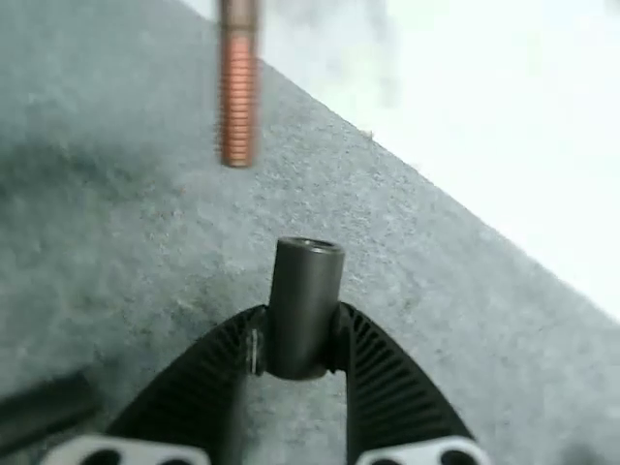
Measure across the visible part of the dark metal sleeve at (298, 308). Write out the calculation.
Actual span ~ 1.9 cm
Endpoints: (268, 304), (334, 314)
Span in pixels = sqrt((334 - 268)**2 + (314 - 304)**2) = 67 px
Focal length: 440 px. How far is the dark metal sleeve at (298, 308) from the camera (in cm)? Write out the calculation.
Distance from the camera = focal length * actual span / span in pixels = 440 * 1.9 / 67 = 12.5 cm
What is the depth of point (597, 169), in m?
0.387
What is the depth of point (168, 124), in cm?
34.3
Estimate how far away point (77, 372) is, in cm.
17.8
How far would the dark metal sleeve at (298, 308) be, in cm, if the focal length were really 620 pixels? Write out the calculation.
Distance from the camera = focal length * actual span / span in pixels = 620 * 1.9 / 67 = 17.6 cm
